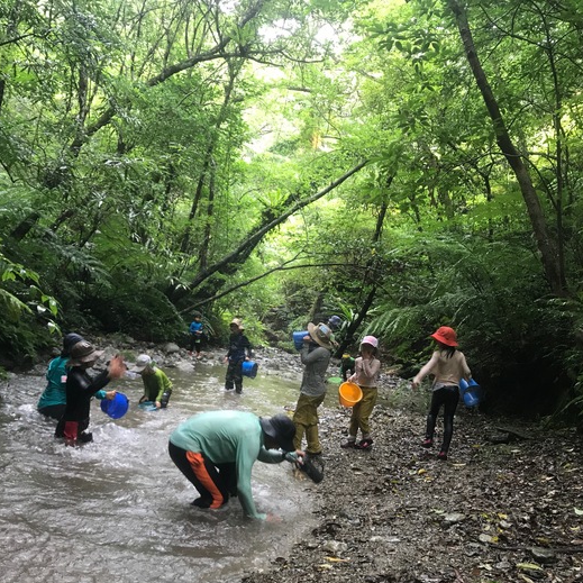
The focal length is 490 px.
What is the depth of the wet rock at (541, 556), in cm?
346.7
